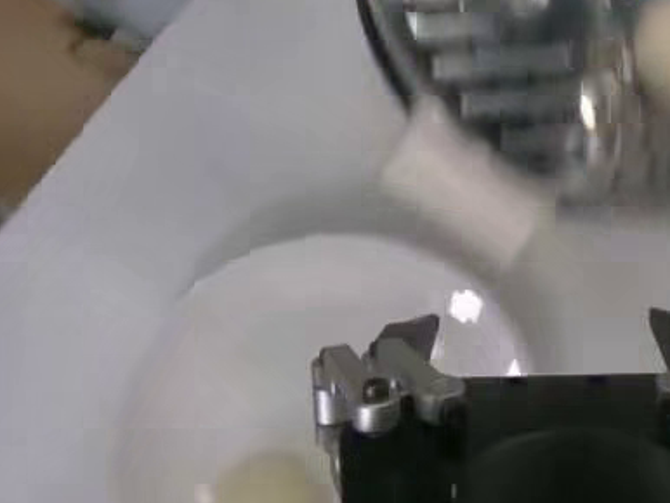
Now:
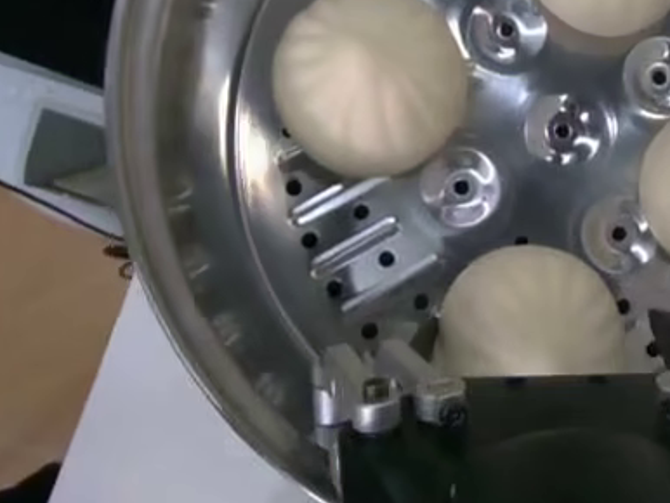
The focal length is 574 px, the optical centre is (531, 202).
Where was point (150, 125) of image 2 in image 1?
out of view
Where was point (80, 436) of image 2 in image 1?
[106, 109]
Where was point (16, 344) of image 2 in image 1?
out of view
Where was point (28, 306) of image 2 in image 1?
out of view
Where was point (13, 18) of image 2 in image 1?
out of view
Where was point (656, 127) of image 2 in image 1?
out of view
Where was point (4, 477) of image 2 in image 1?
out of view
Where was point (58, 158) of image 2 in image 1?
out of view
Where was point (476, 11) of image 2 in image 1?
out of view
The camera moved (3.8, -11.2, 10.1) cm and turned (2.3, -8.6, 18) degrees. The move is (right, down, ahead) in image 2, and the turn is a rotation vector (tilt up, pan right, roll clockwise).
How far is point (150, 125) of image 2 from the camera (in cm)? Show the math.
Same point in image 1: out of view, so can't triangulate
Depth: about 17.6 cm
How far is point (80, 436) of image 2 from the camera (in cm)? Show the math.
Same point in image 1: (106, 109)
Lens distortion: small
With the camera's turn undone = (106, 109) rotated by (-2.3, 8.6, -18) degrees = (223, 250)
Shift in y = 250 - 436 = -186 px
Pixels from centre = 250 - 202 = 48 px
Depth = (focal length * move down - pixels from centre * move ahead) / shift = (574 * (-11.2) - 48 * 10.1) / (-186) = (-6428.8 - 484.8) / (-186) = -6913.6 / (-186) = 37.2 cm
